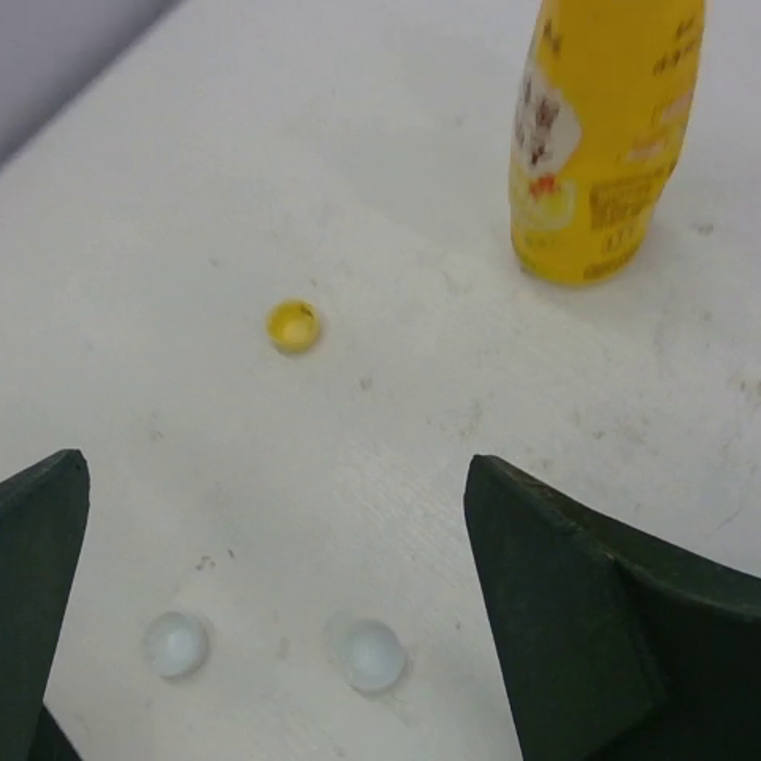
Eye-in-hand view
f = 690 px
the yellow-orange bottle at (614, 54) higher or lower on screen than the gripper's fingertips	higher
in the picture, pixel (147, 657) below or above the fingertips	below
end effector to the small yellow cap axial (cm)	21.0
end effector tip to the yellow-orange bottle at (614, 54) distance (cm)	20.3
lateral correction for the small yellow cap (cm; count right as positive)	0.5
